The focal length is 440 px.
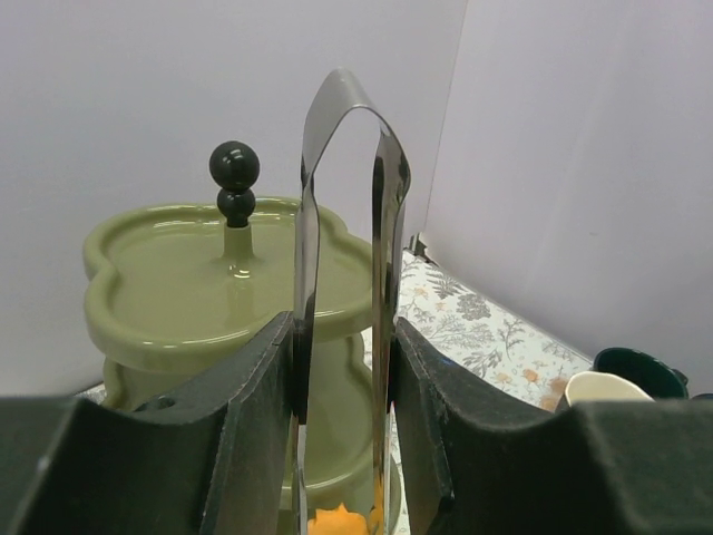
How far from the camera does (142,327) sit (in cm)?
22.3

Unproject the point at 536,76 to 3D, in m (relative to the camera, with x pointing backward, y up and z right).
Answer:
(-0.582, 0.262, 0.254)

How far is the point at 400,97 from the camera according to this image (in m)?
0.632

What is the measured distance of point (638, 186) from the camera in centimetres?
51.9

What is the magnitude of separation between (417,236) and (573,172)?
31.7 centimetres

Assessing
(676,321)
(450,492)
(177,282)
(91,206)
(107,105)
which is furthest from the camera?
(676,321)

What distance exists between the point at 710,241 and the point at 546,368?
23.4 cm

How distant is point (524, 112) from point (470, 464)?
0.651 meters

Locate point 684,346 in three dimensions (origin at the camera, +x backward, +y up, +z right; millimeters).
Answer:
(-533, -92, 416)

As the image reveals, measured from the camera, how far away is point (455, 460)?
0.062m

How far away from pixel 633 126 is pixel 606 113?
36mm

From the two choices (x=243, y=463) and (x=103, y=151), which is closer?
(x=243, y=463)

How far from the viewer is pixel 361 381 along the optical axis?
35.9cm

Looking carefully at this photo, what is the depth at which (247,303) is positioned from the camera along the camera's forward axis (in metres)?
0.254

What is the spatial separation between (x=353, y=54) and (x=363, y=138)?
11.7 centimetres

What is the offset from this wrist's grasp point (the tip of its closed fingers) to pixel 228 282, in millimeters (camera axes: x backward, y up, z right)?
(-124, 11, -73)

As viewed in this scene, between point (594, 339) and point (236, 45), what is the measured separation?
1.945ft

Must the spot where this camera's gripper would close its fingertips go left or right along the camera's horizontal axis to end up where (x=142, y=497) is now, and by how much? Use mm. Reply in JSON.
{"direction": "left", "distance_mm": 20}

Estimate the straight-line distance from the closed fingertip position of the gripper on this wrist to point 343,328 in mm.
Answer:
91

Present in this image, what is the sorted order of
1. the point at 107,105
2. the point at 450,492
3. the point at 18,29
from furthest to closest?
1. the point at 107,105
2. the point at 18,29
3. the point at 450,492

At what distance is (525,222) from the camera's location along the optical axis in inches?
25.87

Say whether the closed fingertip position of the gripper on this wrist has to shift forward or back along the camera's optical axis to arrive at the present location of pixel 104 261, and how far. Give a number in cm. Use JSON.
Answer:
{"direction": "forward", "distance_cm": 11.1}

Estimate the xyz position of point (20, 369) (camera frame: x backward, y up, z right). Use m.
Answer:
(-0.446, -0.101, -0.338)

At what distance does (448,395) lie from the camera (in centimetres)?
8.0

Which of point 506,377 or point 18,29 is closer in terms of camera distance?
point 18,29

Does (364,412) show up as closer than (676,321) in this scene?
Yes

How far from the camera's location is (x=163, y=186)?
45.6 cm
